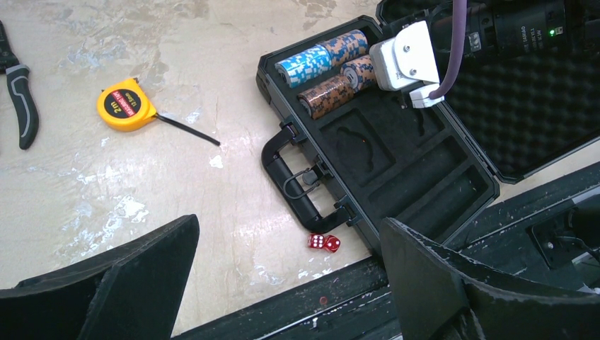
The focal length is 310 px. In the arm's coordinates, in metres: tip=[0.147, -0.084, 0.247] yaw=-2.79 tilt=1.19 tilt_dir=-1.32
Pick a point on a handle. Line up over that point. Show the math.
Handle: pixel (18, 72)
Spot straight below the gripper: (250, 255)
Error right in the picture: about -0.284 m
Error up in the picture: about 0.199 m
Picture right, in the arm's axes = (cos(yaw), sin(yaw)) = (cos(-2.79), sin(-2.79)) = (-0.939, -0.344)
Picture up, in the arm's axes = (-sin(yaw), cos(yaw)) = (0.344, -0.939)
Move = error right * picture right + error up * picture up = -0.284 * (-0.939, -0.344) + 0.199 * (0.344, -0.939) = (0.335, -0.089) m
Goal = tip + move = (0.147, -0.084) + (0.335, -0.089) = (0.482, -0.173) m
Length of the move = sqrt(0.335^2 + (-0.089)^2) = 0.347 m
Lined up before moving (within 0.02 m)? 0.347 >= 0.02, so no
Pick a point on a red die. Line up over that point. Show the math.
Red die: pixel (332, 241)
Spot straight below the gripper: (250, 255)
Error right in the picture: about 0.101 m
Error up in the picture: about 0.019 m
Picture right, in the arm's axes = (cos(yaw), sin(yaw)) = (cos(-2.79), sin(-2.79)) = (-0.939, -0.344)
Picture up, in the arm's axes = (-sin(yaw), cos(yaw)) = (0.344, -0.939)
Move = error right * picture right + error up * picture up = 0.101 * (-0.939, -0.344) + 0.019 * (0.344, -0.939) = (-0.088, -0.053) m
Goal = tip + move = (0.147, -0.084) + (-0.088, -0.053) = (0.059, -0.137) m
Length of the move = sqrt((-0.088)^2 + (-0.053)^2) = 0.103 m
Lined up before moving (within 0.02 m)? 0.103 >= 0.02, so no
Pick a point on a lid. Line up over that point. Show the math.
Lid: pixel (523, 100)
Spot straight below the gripper: (250, 255)
Error right in the picture: about 0.362 m
Error up in the picture: about 0.210 m
Picture right, in the arm's axes = (cos(yaw), sin(yaw)) = (cos(-2.79), sin(-2.79)) = (-0.939, -0.344)
Picture up, in the arm's axes = (-sin(yaw), cos(yaw)) = (0.344, -0.939)
Move = error right * picture right + error up * picture up = 0.362 * (-0.939, -0.344) + 0.210 * (0.344, -0.939) = (-0.268, -0.322) m
Goal = tip + move = (0.147, -0.084) + (-0.268, -0.322) = (-0.121, -0.406) m
Length of the move = sqrt((-0.268)^2 + (-0.322)^2) = 0.419 m
Lined up before moving (within 0.02 m)? 0.419 >= 0.02, so no
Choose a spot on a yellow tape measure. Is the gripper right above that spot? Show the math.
Yellow tape measure: pixel (126, 108)
Spot straight below the gripper: (250, 255)
Error right in the picture: about -0.160 m
Error up in the picture: about 0.165 m
Picture right, in the arm's axes = (cos(yaw), sin(yaw)) = (cos(-2.79), sin(-2.79)) = (-0.939, -0.344)
Picture up, in the arm's axes = (-sin(yaw), cos(yaw)) = (0.344, -0.939)
Move = error right * picture right + error up * picture up = -0.160 * (-0.939, -0.344) + 0.165 * (0.344, -0.939) = (0.207, -0.100) m
Goal = tip + move = (0.147, -0.084) + (0.207, -0.100) = (0.354, -0.184) m
Length of the move = sqrt(0.207^2 + (-0.100)^2) = 0.230 m
Lined up (within 0.02 m)? 0.230 >= 0.02, so no
